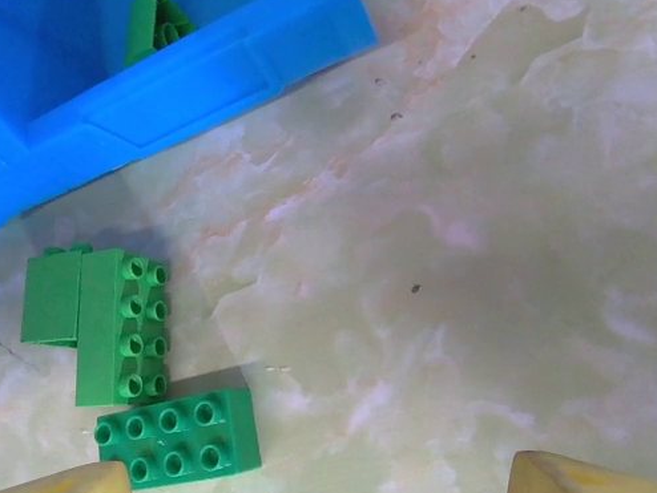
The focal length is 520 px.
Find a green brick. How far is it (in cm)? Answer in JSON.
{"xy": [201, 437], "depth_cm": 19.5}
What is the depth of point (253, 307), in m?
0.219
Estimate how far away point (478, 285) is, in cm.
18.6
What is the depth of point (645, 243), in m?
0.169
